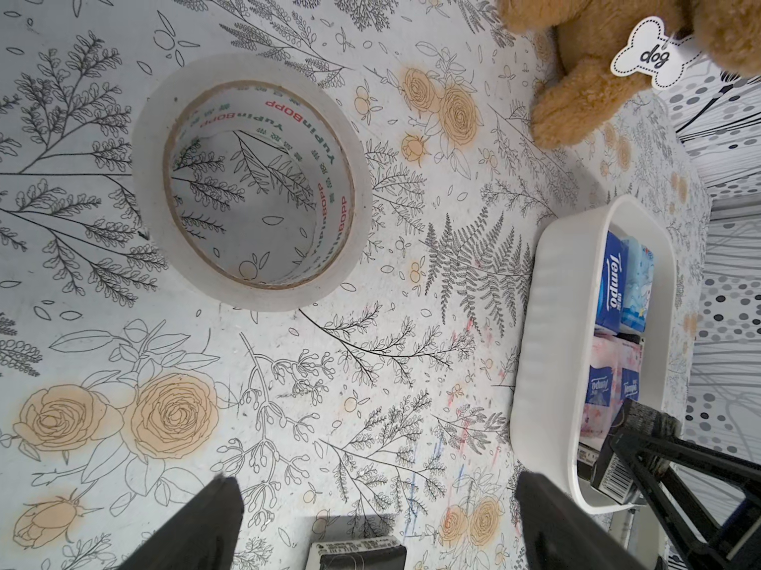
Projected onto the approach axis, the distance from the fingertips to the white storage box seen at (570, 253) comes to 20 centimeters.
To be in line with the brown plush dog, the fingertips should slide 22 centimeters right.
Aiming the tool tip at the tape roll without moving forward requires 6 centimeters left and 6 centimeters up.
